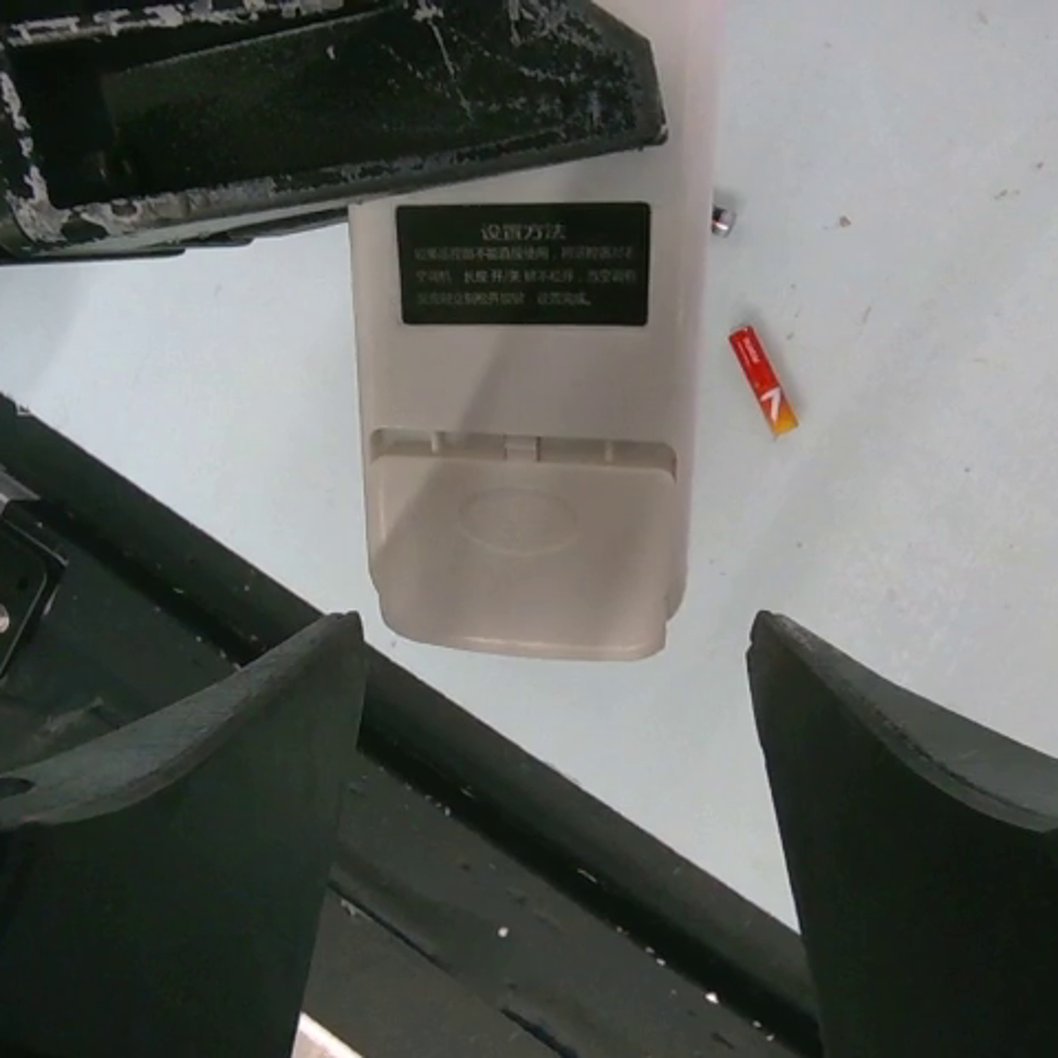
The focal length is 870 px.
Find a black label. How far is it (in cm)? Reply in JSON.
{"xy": [567, 263], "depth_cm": 12.7}
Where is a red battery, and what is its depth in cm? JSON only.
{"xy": [750, 347], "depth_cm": 33.0}
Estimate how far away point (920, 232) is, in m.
0.323
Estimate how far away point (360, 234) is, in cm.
13.0
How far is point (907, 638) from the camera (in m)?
0.331
